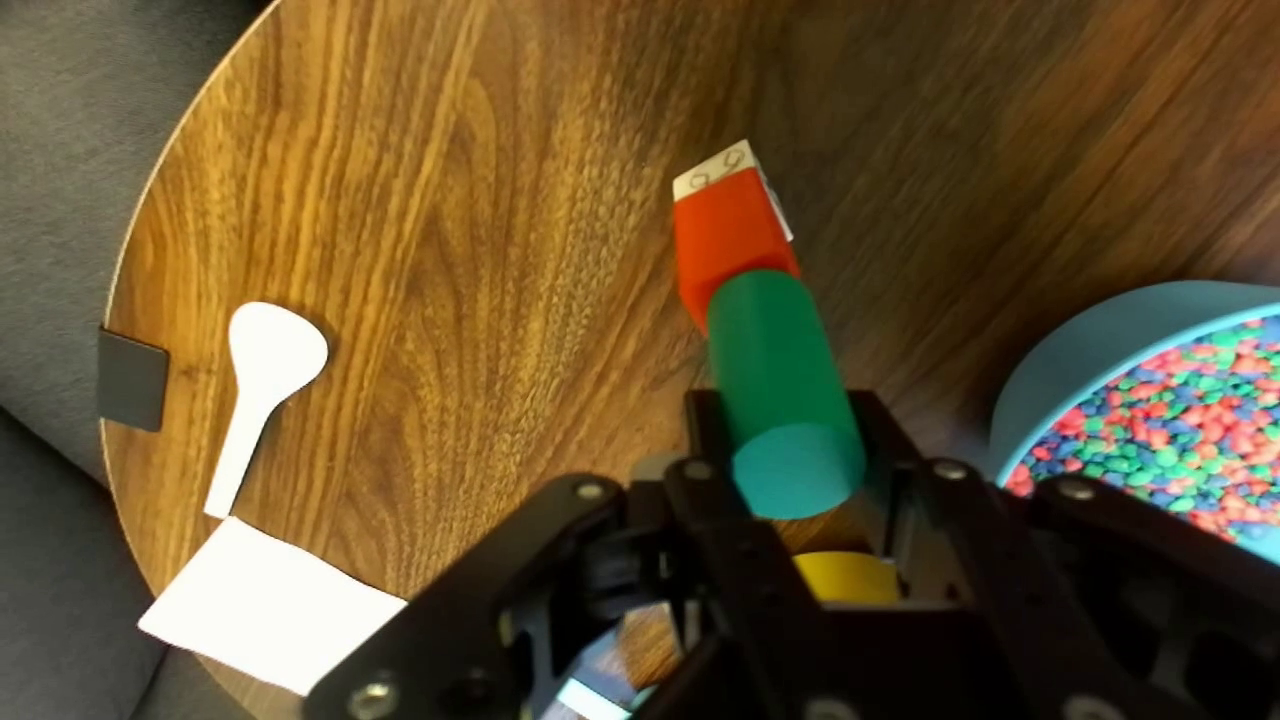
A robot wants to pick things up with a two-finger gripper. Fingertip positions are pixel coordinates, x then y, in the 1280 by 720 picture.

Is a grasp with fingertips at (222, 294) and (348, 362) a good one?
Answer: Yes

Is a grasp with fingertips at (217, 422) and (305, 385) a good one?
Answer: No

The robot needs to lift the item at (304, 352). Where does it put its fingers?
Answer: [[181, 294], [316, 436]]

